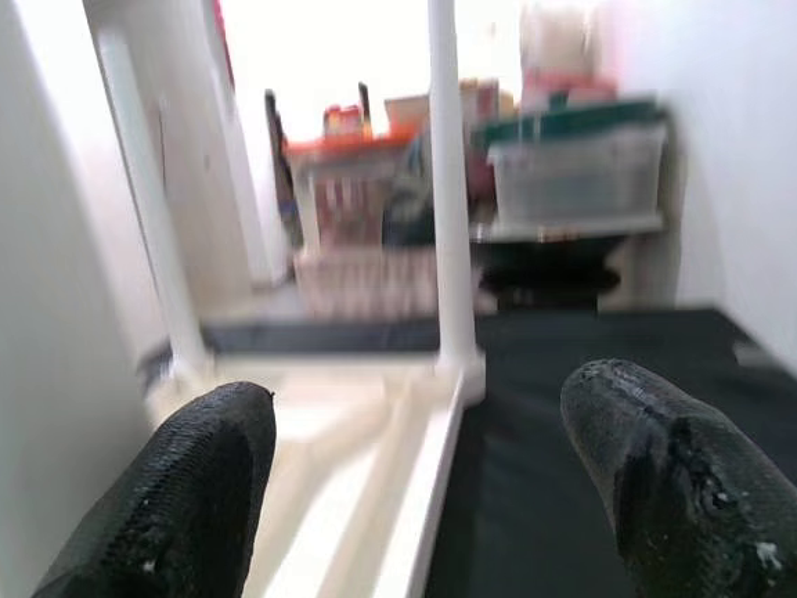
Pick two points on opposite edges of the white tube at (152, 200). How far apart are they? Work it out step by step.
Physical size: about 38.4 cm
Edge pixels: (113, 32), (193, 374)
Apparent size = sqrt((193 - 113)^2 + (374 - 32)^2) = 351 px
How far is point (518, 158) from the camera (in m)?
1.006
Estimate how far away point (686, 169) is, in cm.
88.7
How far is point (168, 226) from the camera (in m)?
0.640
